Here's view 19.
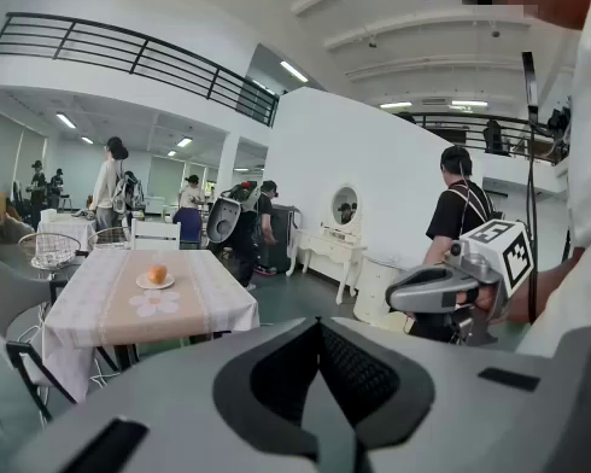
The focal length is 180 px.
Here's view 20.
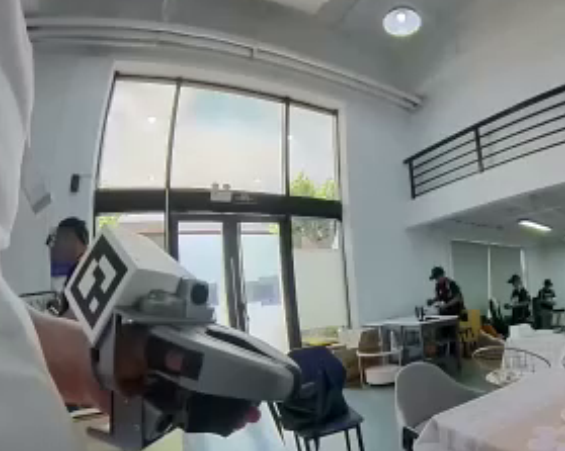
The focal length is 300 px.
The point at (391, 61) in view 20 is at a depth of 5.81 metres.
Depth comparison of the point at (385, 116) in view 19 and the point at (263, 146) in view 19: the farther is the point at (263, 146) in view 19.
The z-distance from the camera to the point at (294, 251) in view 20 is 4.93 metres.
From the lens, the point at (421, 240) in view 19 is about 1.93 metres away.
